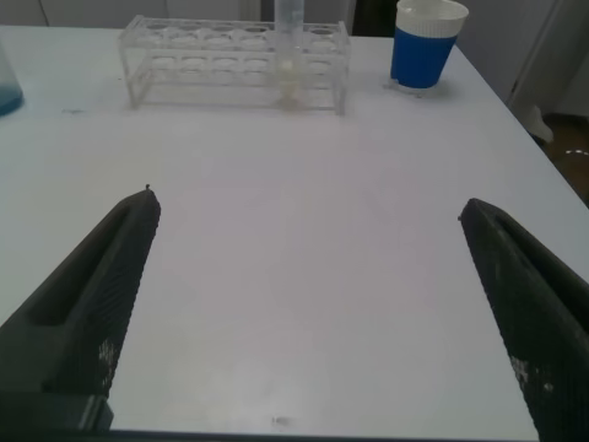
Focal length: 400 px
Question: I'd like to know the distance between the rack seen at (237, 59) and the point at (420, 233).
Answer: Just about 26.2 cm.

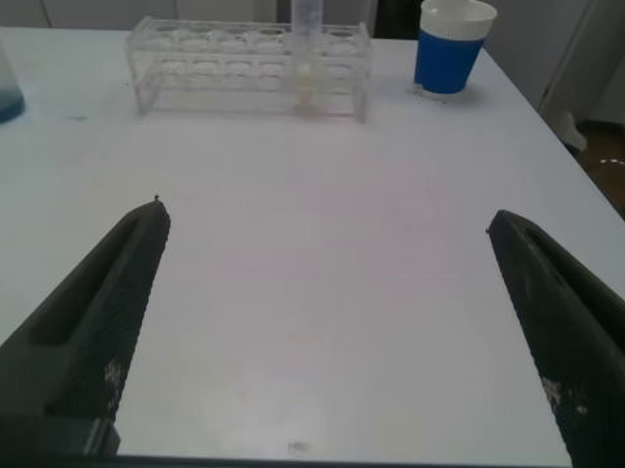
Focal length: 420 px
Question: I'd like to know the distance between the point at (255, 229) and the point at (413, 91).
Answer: Just about 29.3 cm.

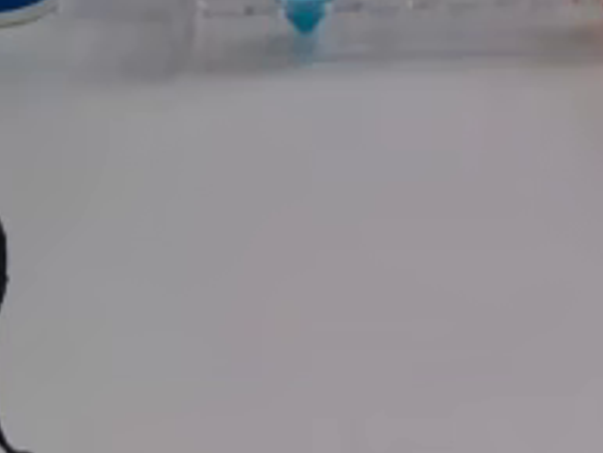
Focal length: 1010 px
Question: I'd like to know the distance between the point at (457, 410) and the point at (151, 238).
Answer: Just about 13.4 cm.

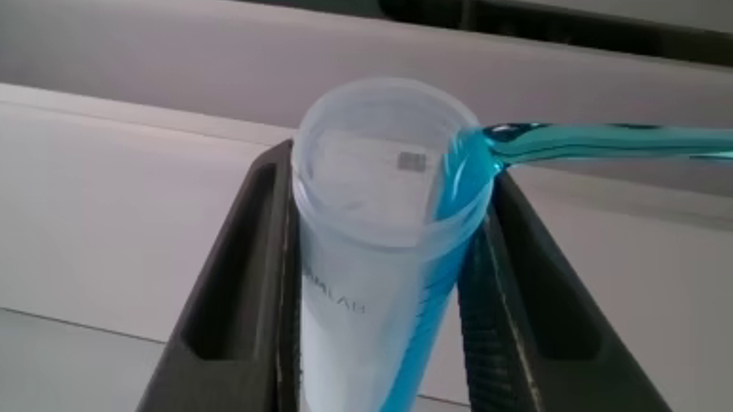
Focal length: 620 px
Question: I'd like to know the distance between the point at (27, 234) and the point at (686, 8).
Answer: Just about 140.2 cm.

